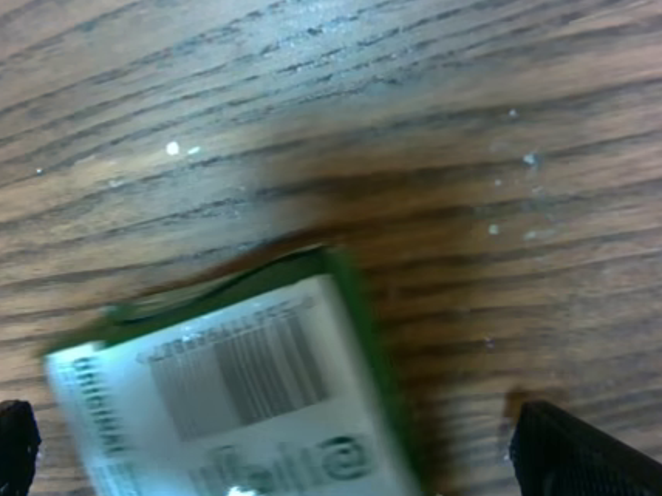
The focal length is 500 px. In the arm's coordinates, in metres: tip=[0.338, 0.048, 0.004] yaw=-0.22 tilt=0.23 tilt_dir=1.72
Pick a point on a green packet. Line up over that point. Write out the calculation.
Green packet: at (240, 390)
Where the gripper would land: (266, 432)
Error right in the image ≈ -0.005 m
Error up in the image ≈ 0.011 m
Image right, in the arm's axes = (cos(yaw), sin(yaw)) = (cos(-0.22), sin(-0.22)) = (0.976, -0.218)
Image up, in the arm's axes = (-sin(yaw), cos(yaw)) = (0.218, 0.976)
Move = error right × image right + error up × image up = -0.005 × (0.976, -0.218) + 0.011 × (0.218, 0.976) = (-0.002, 0.012) m
New position = tip + move = (0.338, 0.048) + (-0.002, 0.012) = (0.336, 0.060) m
Distance to move = √((-0.002)² + 0.012²) = 0.012 m
Lined up to begin with (within 0.02 m)? 0.012 < 0.02, so yes
